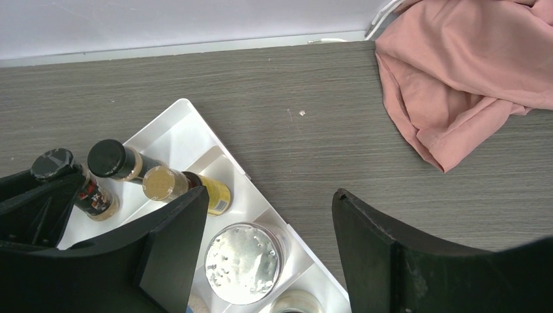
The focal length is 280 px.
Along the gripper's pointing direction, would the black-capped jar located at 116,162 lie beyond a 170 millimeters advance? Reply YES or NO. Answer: NO
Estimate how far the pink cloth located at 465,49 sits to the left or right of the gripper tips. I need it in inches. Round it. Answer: right by 8 inches
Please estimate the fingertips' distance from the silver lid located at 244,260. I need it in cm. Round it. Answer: about 8 centimeters
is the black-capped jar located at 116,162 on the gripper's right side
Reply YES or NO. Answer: NO
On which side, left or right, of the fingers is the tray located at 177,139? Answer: left
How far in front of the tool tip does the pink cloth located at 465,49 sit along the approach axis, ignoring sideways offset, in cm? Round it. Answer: about 21 centimeters
